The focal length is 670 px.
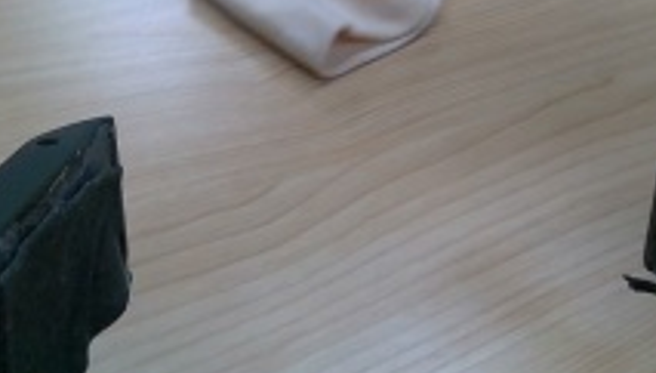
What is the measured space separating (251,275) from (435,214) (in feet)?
0.213

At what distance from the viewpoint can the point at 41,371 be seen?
7.3cm

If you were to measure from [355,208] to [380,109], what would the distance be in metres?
0.049

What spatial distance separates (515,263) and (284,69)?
112 millimetres

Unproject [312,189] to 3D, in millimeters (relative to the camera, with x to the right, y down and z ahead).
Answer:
(-5, 1, 220)

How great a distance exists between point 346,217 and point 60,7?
148 mm

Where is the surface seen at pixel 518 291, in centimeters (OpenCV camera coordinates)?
(5.8, 3.2, 20.5)

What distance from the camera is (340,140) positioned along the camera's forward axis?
9.29 inches

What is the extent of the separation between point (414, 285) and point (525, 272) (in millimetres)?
36

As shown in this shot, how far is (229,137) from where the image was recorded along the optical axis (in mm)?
230

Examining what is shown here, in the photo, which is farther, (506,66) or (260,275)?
(506,66)

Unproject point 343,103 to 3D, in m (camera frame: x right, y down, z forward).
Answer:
(0.006, -0.031, 0.249)

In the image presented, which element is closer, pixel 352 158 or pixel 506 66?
pixel 352 158

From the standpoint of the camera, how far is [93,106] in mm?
231

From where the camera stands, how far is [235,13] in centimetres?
26.7

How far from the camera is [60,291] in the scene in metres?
0.077

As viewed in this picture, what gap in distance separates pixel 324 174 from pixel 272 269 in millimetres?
42

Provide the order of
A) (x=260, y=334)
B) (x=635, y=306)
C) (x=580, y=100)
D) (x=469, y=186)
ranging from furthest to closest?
(x=580, y=100), (x=469, y=186), (x=635, y=306), (x=260, y=334)

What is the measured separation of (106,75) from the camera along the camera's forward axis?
0.793 feet

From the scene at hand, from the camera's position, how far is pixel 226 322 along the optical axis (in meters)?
0.185

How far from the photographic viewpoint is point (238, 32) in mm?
268

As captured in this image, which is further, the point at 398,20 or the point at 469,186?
the point at 398,20

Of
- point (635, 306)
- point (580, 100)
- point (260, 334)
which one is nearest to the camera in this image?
point (260, 334)
